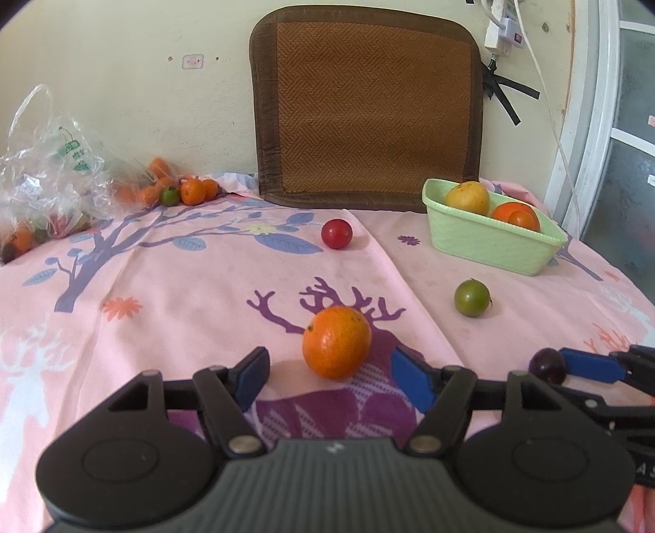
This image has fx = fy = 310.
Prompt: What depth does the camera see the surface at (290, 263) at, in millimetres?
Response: about 261mm

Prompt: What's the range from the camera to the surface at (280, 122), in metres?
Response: about 0.41m

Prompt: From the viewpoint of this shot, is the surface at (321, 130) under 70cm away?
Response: yes

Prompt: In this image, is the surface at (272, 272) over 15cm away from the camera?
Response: yes

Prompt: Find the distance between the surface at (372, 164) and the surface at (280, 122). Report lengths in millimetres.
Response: about 162mm

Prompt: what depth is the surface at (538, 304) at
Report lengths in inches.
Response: about 10in

